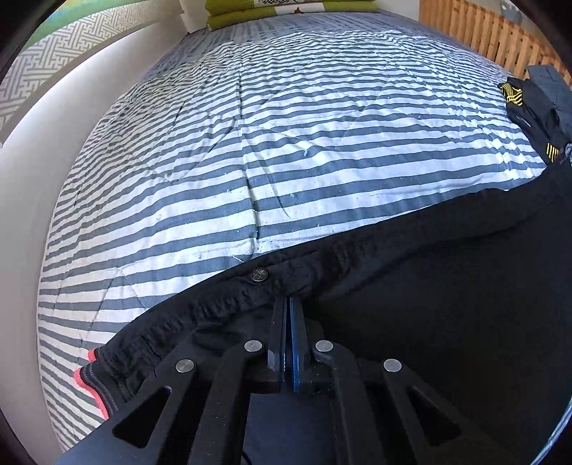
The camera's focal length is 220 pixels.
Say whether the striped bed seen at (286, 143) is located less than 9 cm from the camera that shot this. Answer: no
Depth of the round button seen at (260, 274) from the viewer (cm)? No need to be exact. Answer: 13 cm
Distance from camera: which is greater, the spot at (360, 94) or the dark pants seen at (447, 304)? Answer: the spot at (360, 94)
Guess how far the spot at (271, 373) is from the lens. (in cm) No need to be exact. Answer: 7 cm
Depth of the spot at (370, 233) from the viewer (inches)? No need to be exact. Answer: 5 in
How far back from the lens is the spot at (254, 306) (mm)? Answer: 129 mm
